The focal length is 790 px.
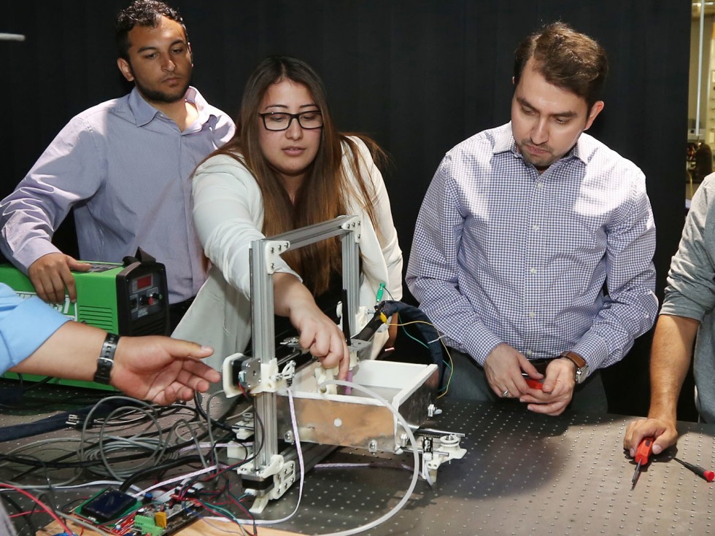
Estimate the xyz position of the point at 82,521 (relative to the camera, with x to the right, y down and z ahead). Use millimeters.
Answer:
(-440, 406, 1256)

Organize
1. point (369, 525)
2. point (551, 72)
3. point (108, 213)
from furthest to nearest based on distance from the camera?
point (108, 213) > point (551, 72) > point (369, 525)

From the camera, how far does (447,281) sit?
2051mm

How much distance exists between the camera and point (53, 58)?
3.39m

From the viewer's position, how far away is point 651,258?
6.46ft

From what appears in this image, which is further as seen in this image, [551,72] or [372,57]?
[372,57]

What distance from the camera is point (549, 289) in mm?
1969

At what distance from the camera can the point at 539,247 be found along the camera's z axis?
1.96 m

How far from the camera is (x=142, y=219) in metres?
2.64

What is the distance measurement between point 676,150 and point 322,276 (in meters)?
1.55

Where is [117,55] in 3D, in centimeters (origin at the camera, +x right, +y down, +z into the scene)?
(-101, -90, 332)

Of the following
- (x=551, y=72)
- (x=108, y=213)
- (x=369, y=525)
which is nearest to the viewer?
(x=369, y=525)

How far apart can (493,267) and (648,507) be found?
0.80 meters

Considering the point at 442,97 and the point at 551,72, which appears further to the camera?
the point at 442,97

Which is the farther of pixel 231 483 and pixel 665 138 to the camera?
pixel 665 138

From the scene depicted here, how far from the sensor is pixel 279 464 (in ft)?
4.36

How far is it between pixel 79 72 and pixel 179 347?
2430 millimetres

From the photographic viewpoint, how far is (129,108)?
272 cm

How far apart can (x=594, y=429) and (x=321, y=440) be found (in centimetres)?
62

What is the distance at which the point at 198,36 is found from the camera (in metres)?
3.22

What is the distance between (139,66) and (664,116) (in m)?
1.83

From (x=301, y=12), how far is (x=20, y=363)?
218 centimetres

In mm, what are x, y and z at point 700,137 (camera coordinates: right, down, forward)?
(1209, -460, 2768)
